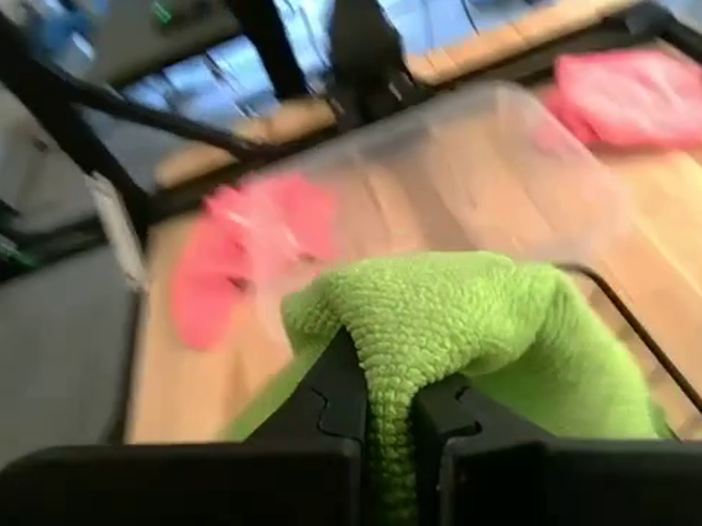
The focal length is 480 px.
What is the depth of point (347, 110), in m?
0.638
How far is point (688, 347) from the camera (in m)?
0.372
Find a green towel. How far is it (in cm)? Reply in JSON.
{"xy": [477, 314], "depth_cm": 9.2}
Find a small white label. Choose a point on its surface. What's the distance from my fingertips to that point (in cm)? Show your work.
Where the fingertips would meet: at (379, 344), depth ≈ 10.9 cm
Small white label: at (120, 233), depth ≈ 62.1 cm
Forward = object depth - fingertip depth = 62.1 - 10.9 = 51.2 cm
Right of the fingertips ≈ -28.9 cm
Down from the fingertips ≈ -5.9 cm
Total distance = √(forward² + right² + down²) = √(51.2² + (-28.9)² + (-5.9)²) = 59.1 cm
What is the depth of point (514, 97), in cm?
39.1
